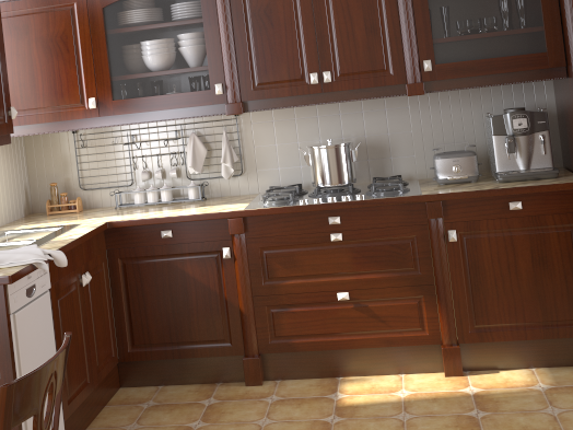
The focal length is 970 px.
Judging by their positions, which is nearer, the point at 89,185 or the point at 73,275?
the point at 73,275

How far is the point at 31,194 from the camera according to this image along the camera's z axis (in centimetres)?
528

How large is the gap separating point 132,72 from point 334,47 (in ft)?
3.24

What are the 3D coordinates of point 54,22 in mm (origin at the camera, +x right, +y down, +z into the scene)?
(-1150, -946, 4655)

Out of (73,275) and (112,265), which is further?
(112,265)

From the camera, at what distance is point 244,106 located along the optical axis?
4643mm

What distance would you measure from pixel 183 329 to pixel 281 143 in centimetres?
110

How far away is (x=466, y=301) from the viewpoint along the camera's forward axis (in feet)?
14.9

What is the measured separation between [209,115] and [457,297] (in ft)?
4.61

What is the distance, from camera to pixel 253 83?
4607mm

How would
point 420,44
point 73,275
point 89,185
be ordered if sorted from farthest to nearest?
point 89,185, point 420,44, point 73,275

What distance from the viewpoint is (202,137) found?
513 cm

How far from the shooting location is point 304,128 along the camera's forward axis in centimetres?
507

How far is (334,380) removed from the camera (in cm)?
464

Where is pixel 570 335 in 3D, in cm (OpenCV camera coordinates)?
(123, 51, 451)

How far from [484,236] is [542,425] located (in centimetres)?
90

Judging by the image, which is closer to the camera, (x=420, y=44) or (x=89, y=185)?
(x=420, y=44)

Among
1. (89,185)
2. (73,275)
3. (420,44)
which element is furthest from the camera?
(89,185)

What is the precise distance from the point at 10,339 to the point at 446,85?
2.28m

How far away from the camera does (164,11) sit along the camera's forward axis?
460cm

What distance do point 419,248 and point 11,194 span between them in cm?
211

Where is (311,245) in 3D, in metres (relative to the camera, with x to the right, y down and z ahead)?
(0.11, 0.14, 4.58)

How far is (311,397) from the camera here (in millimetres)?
4426
